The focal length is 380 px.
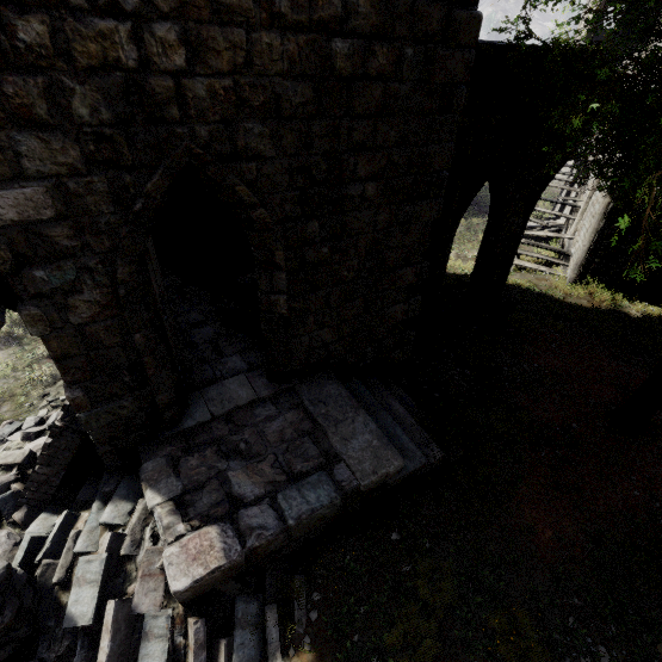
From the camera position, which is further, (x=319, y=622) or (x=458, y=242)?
(x=458, y=242)

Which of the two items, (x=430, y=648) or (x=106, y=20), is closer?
(x=106, y=20)

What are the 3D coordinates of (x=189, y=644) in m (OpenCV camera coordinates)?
(-1.67, 3.75, 4.68)

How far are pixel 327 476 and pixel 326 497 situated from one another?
1.08 ft

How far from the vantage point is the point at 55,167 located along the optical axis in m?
3.69

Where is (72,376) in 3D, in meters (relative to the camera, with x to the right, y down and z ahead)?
(-3.20, 0.57, 4.92)

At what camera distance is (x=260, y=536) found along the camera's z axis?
5.04m

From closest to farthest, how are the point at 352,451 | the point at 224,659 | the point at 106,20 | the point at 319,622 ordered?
1. the point at 106,20
2. the point at 224,659
3. the point at 319,622
4. the point at 352,451

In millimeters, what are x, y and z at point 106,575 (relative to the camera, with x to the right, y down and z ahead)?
(-2797, 3079, 4976)

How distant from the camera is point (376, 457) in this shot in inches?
234

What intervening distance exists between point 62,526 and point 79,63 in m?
5.72

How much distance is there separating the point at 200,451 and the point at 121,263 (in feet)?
10.2

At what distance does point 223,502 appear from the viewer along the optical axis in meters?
5.38

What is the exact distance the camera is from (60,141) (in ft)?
11.8

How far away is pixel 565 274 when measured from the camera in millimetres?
14032

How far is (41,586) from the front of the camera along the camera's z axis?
5001 millimetres

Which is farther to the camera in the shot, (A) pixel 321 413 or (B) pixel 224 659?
(A) pixel 321 413

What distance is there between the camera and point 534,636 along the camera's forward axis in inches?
188

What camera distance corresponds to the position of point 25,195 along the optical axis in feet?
12.0

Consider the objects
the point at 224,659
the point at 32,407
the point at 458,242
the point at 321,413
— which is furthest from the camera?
the point at 458,242

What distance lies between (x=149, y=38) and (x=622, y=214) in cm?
1359

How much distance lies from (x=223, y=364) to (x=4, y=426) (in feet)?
14.2

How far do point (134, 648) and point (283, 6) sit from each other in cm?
726
